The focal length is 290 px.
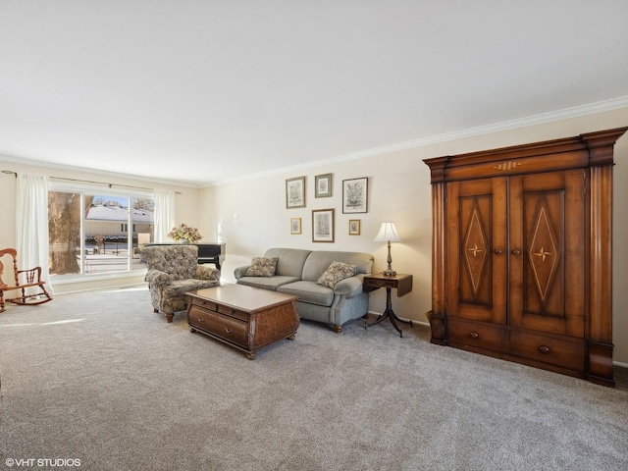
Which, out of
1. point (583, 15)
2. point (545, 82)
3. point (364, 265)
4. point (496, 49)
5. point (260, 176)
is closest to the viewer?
point (583, 15)

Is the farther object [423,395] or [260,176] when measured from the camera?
[260,176]

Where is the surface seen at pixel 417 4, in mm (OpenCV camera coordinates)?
(575, -1284, 1591)

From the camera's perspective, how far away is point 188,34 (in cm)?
182

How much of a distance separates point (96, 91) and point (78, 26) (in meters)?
0.94

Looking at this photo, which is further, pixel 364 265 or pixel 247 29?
pixel 364 265

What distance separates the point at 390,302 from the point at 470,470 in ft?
7.52

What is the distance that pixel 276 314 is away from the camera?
3.08m

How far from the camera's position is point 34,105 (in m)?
2.81

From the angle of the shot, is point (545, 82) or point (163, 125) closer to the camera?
point (545, 82)

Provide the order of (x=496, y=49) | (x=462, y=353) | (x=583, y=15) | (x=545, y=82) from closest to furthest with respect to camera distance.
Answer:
(x=583, y=15) < (x=496, y=49) < (x=545, y=82) < (x=462, y=353)

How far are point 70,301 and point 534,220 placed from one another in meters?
6.75

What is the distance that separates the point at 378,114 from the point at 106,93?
2.61m

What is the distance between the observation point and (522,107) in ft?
9.50

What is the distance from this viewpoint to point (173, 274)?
181 inches

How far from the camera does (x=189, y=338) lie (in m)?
3.37

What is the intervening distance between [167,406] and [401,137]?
12.5ft

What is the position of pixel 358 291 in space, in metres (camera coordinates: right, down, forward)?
(0.57, 0.72, 3.65)

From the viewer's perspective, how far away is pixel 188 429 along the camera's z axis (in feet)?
5.92

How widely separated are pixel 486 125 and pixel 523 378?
269 cm

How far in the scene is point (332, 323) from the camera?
141 inches

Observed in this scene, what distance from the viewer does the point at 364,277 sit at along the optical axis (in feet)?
12.4

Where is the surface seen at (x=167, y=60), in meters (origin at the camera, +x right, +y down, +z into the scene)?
(-1.07, -1.28, 2.09)
